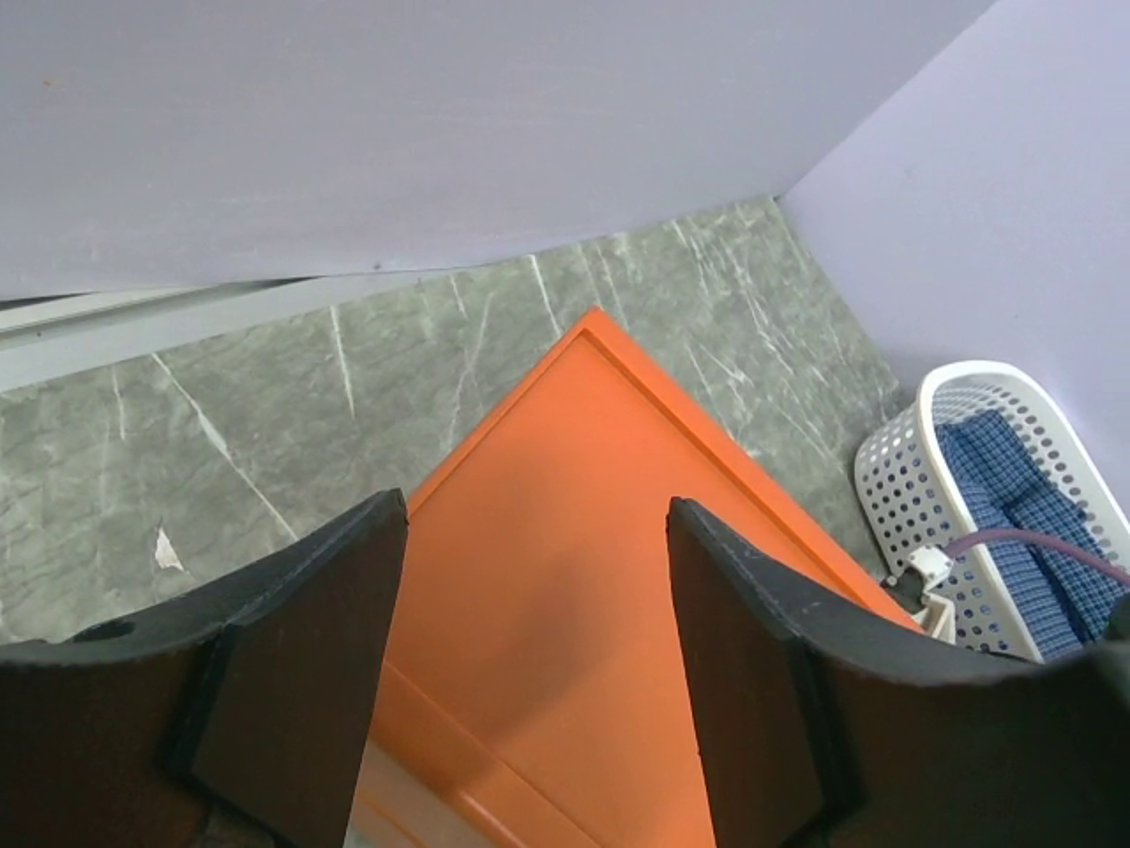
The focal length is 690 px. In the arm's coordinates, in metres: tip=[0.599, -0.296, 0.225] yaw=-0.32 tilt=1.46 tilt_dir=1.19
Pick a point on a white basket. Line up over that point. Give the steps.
White basket: pixel (915, 507)
Spot straight below the gripper: (449, 581)
Gap right in the picture ≈ 0.369 m
Gap up in the picture ≈ 0.150 m
Picture right, in the arm's axes = (cos(yaw), sin(yaw)) = (cos(-0.32), sin(-0.32)) = (0.949, -0.315)
Picture up, in the arm's axes = (-sin(yaw), cos(yaw)) = (0.315, 0.949)
Move = gap right × picture right + gap up × picture up = 0.369 × (0.949, -0.315) + 0.150 × (0.315, 0.949) = (0.397, 0.026) m
New position = tip + move = (0.599, -0.296) + (0.397, 0.026) = (0.996, -0.270) m
Length of the move = √(0.397² + 0.026²) = 0.398 m
Lined up to begin with (within 0.02 m)? 0.398 ≥ 0.02, so no
